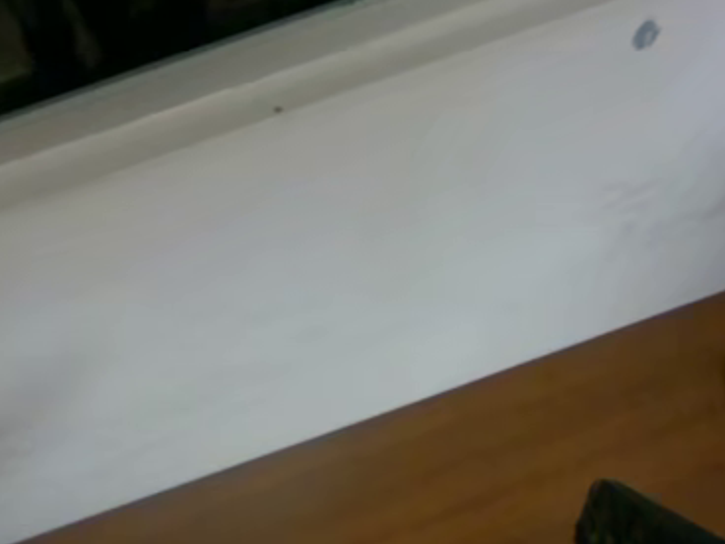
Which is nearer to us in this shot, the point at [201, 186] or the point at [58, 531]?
The point at [201, 186]
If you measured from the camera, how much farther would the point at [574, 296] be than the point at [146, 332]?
Approximately 6.2 inches
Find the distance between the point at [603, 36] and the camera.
Approximately 16.3 inches
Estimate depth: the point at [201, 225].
Approximately 15.8 inches
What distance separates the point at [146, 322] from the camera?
Approximately 17.5 inches
